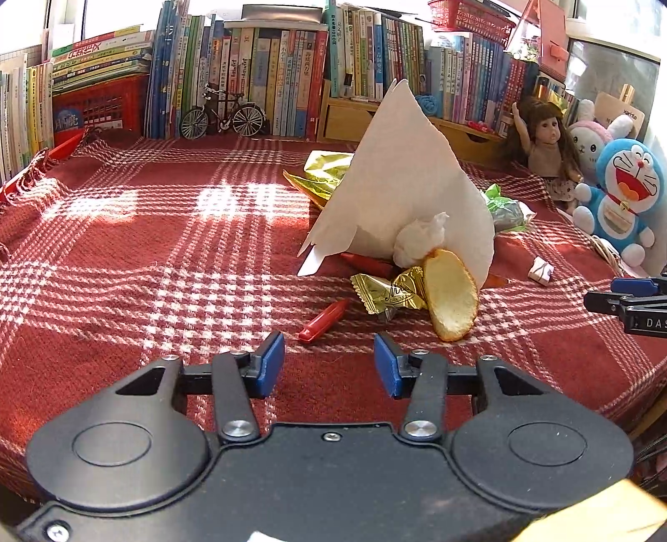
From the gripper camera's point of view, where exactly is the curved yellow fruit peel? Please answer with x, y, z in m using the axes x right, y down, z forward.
0.092, 0.030, 0.227

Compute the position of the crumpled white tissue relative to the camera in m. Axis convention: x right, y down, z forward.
0.069, -0.017, 0.238

